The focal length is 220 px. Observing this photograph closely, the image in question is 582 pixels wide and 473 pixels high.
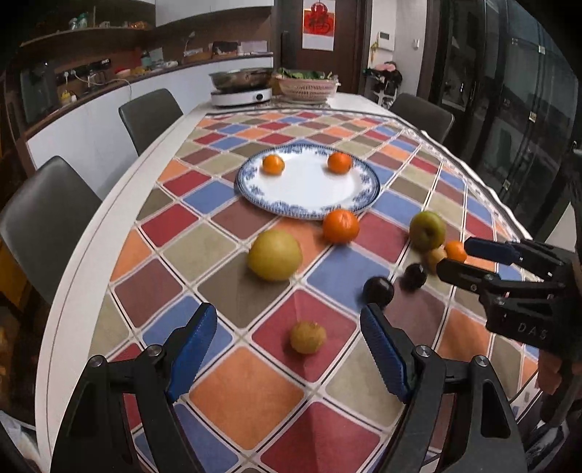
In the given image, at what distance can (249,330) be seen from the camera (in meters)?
0.18

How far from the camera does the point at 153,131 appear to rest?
2.234 ft

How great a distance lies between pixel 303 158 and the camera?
382mm

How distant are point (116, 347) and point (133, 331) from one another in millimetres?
28

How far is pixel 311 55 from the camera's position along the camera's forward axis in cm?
167.7

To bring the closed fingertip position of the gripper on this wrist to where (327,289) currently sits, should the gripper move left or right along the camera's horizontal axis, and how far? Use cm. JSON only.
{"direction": "right", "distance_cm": 3.8}

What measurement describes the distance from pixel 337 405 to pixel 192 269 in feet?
0.63

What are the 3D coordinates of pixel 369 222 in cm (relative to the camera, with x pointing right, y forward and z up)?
(10.4, 27.5, 3.3)

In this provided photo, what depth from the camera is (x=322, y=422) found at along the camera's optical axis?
12.8 centimetres

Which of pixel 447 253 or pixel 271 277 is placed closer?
pixel 271 277

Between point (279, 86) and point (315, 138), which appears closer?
point (315, 138)

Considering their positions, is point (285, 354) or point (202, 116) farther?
point (202, 116)

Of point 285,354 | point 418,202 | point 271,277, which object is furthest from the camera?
point 418,202

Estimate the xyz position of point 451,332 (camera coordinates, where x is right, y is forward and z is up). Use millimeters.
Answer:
(165, 171, -86)

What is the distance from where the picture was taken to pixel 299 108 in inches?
26.51

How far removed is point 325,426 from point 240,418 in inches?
2.50

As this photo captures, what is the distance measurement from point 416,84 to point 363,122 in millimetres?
1586

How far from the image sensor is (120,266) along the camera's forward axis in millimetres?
220

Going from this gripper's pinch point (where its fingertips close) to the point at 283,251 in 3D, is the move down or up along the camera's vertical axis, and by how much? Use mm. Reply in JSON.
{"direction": "up", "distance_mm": 31}

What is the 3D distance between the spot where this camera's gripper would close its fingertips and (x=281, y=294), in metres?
0.08

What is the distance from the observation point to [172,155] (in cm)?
42.3

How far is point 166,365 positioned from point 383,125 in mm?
775

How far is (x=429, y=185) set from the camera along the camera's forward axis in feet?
1.16

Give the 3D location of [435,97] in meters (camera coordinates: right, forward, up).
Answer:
(1.306, 1.320, 1.326)

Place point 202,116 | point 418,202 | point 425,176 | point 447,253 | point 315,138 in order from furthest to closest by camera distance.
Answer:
point 202,116
point 315,138
point 425,176
point 418,202
point 447,253

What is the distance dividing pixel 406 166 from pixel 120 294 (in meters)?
0.53

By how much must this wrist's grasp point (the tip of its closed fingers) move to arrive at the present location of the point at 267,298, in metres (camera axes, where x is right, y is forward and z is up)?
(-0.019, 0.072, -0.012)
